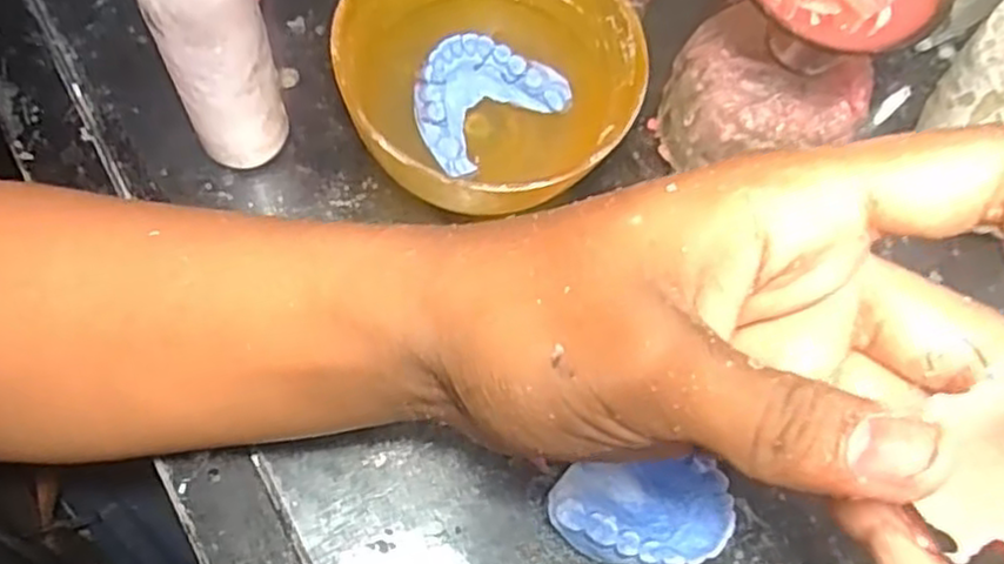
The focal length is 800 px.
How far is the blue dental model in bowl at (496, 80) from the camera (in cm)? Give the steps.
Edge pixels: (432, 158), (559, 71)
Real span ≈ 6.1 cm
Span in the image = sqrt((559 - 432)^2 + (158 - 71)^2) = 154 px
Distance from the camera = focal length * real span / span in the image = 800 * 6.1 / 154 = 31.7 cm
